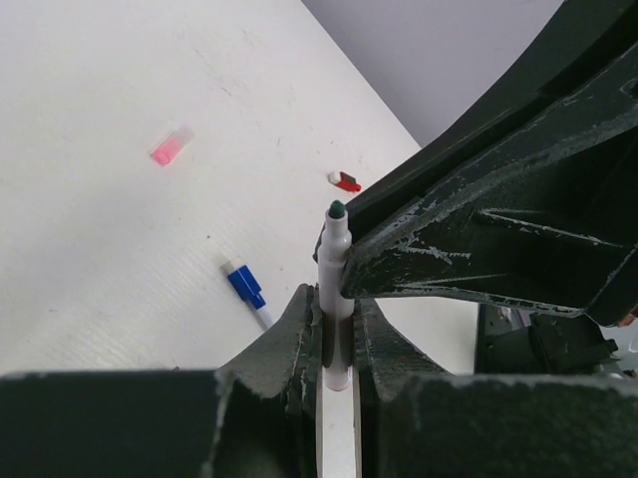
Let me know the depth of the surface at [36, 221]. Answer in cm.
25.2cm
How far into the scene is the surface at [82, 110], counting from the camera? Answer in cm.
30.3cm
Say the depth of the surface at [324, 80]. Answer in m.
0.559m
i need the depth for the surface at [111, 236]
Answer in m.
0.278m
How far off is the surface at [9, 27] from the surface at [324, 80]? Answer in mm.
345mm
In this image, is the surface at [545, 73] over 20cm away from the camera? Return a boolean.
false
